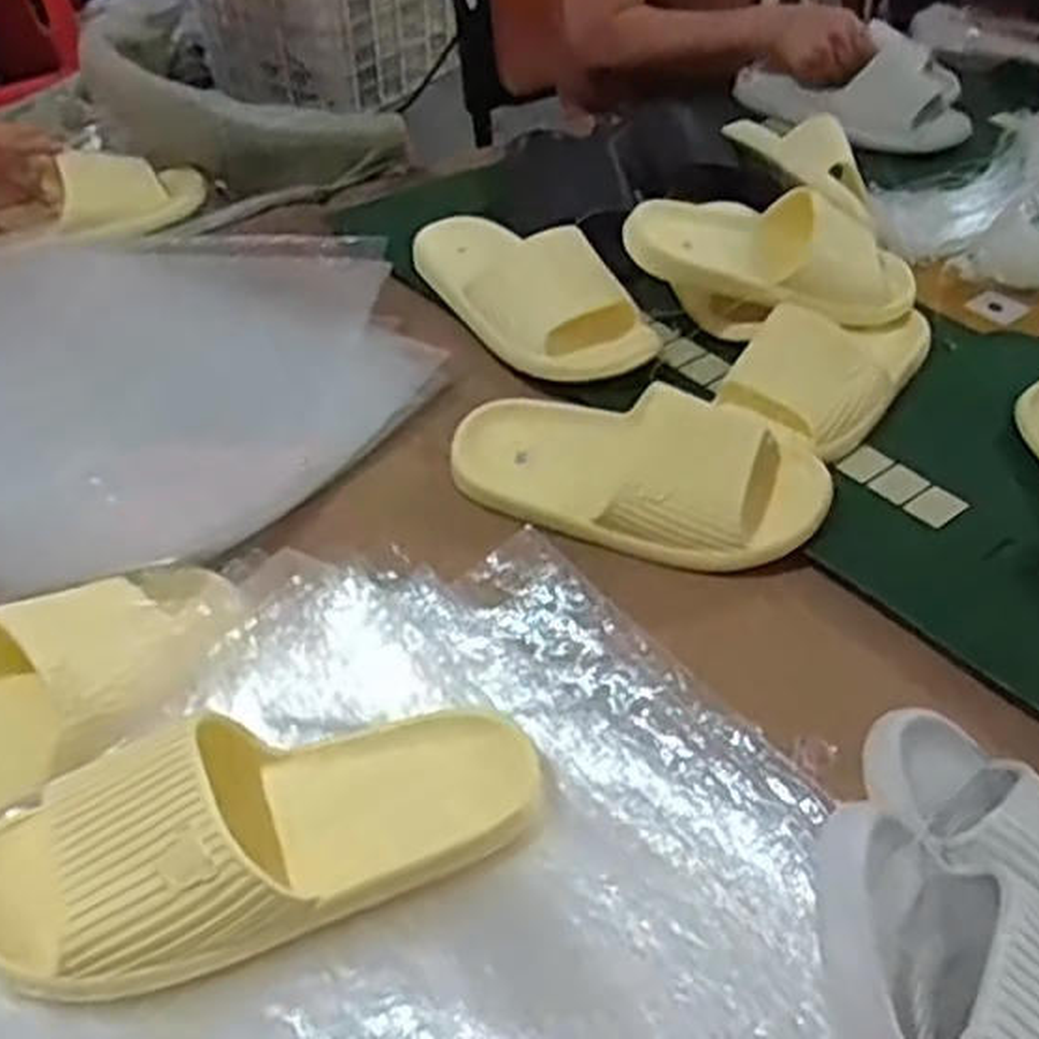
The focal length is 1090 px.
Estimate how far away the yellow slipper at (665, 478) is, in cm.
70.2
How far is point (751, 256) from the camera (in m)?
0.837
